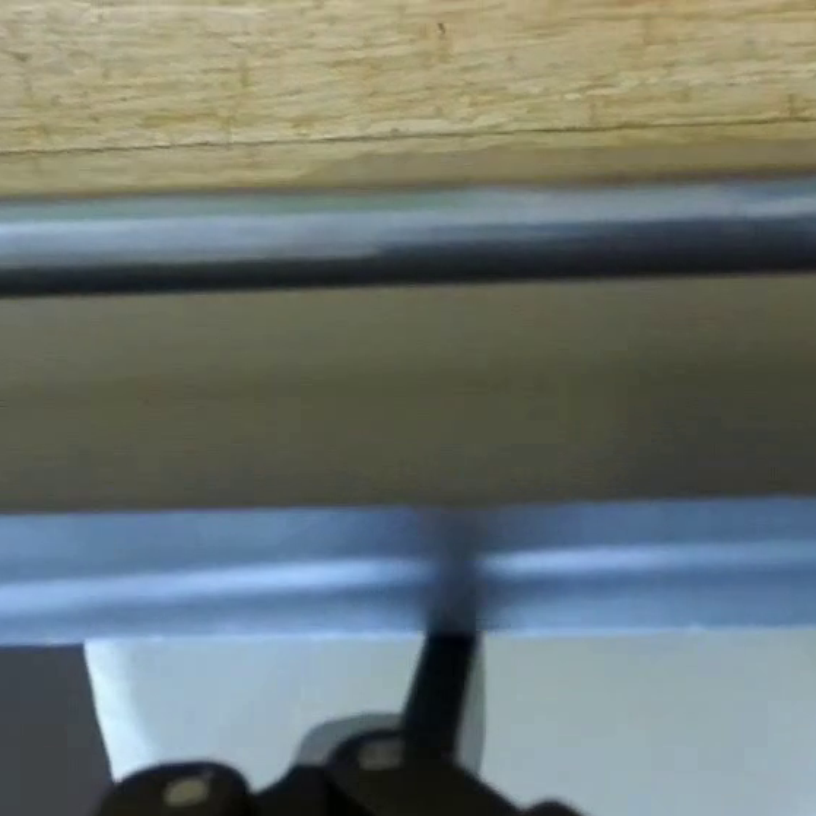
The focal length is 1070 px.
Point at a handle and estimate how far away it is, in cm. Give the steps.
Position in the image: (559, 234)
Edge pixels: (557, 188), (560, 278)
Span in pixels = sqrt((560 - 557)^2 + (278 - 188)^2) = 90 px
Real span: about 1.3 cm
Distance = focal length * real span / span in pixels = 1070 * 1.3 / 90 = 15.5 cm
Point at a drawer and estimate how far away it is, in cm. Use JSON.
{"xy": [559, 437], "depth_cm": 15.4}
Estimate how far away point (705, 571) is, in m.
0.14
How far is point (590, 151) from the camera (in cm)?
92.3
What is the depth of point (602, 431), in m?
0.16
